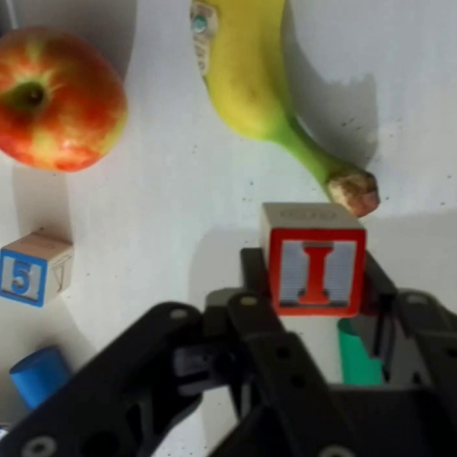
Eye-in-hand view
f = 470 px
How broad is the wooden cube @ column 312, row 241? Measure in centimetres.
roughly 3.2 centimetres
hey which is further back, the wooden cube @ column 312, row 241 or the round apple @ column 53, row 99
The round apple is further away.
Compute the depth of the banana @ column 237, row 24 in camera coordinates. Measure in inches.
I'd say 8.2 inches.
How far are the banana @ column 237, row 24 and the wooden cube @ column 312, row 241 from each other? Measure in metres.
Approximately 0.116 metres.
